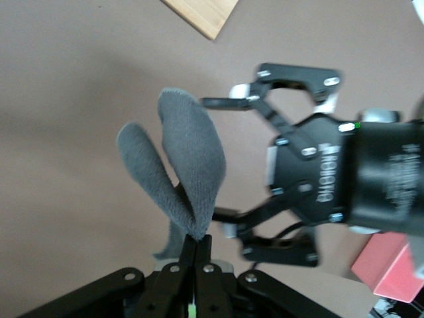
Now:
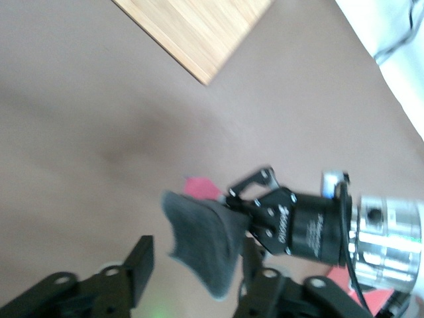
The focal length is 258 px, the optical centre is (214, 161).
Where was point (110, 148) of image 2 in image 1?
[116, 118]
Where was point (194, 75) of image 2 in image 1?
[199, 29]
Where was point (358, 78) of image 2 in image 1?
[386, 19]
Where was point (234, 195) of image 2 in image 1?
moved
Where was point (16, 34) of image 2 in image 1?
out of view
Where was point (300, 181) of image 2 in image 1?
hidden
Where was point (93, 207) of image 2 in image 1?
[106, 184]
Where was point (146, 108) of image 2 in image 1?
[150, 71]
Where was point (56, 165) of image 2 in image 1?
[62, 140]
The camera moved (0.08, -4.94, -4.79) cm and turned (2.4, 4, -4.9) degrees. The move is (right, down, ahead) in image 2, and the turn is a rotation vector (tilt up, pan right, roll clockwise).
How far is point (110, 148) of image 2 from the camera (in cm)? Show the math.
Same point in image 1: (116, 118)
Lens distortion: small
Without the rotation = (116, 118) rotated by (-2.4, -4, 4.9) degrees = (99, 119)
Disparity in y = 119 - 148 = -29 px
Pixels from centre = 119 - 161 = -42 px
Depth = (focal length * move down - pixels from centre * move ahead) / disparity = (258 * (-4.94) - (-42) * (-4.79)) / (-29) = (-1274.52 - 201.18) / (-29) = -1475.7 / (-29) = 50.9 cm
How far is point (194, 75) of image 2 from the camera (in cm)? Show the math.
Same point in image 1: (199, 29)
Lens distortion: small
Without the rotation = (199, 29) rotated by (-2.4, -4, 4.9) degrees = (192, 40)
Disparity in y = 40 - 75 = -35 px
Pixels from centre = 40 - 161 = -121 px
Depth = (focal length * move down - pixels from centre * move ahead) / disparity = (258 * (-4.94) - (-121) * (-4.79)) / (-35) = (-1274.52 - 579.59) / (-35) = -1854.11 / (-35) = 53.0 cm
